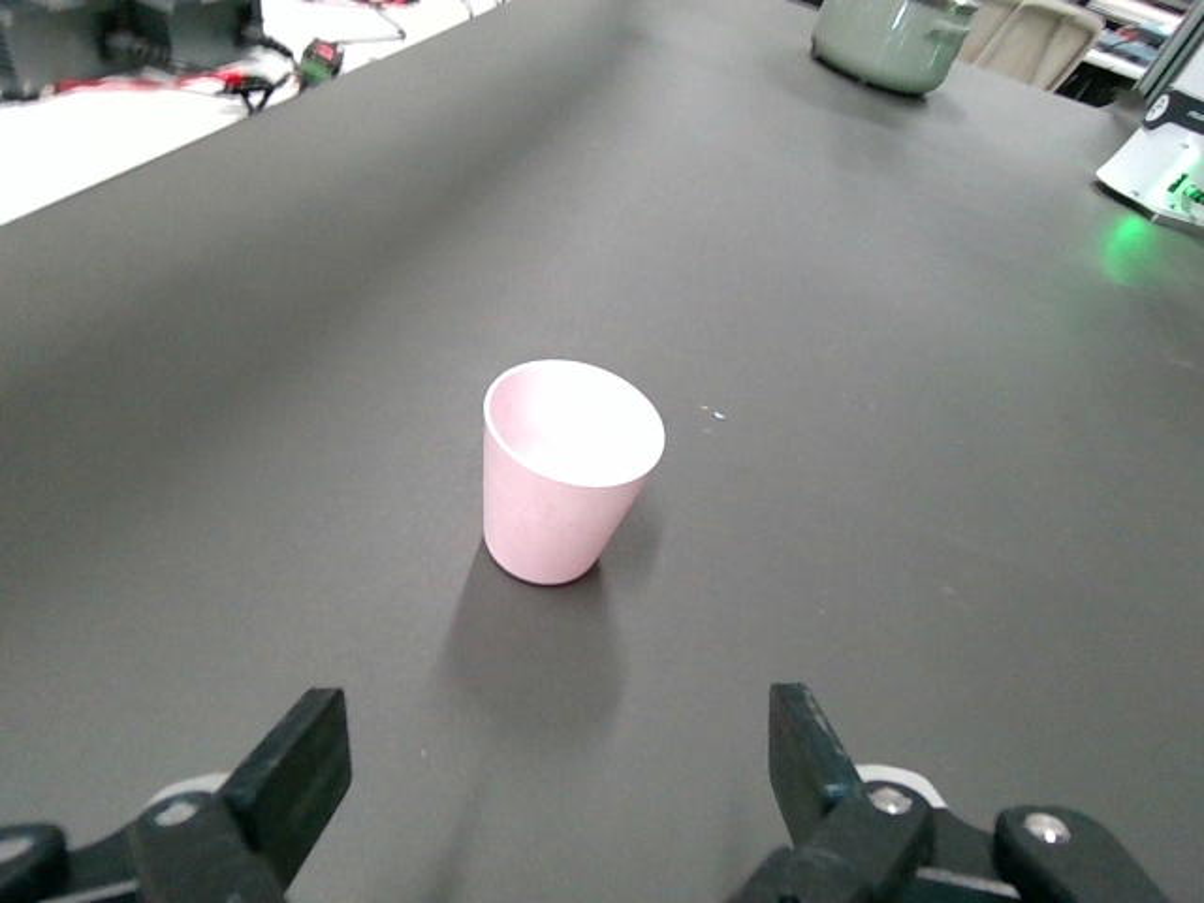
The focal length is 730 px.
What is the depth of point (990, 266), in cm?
76.5
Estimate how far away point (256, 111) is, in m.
0.608
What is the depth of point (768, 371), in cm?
51.5
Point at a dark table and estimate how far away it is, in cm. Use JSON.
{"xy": [903, 377], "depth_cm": 55.3}
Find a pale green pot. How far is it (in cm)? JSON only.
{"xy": [892, 36], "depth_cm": 114.7}
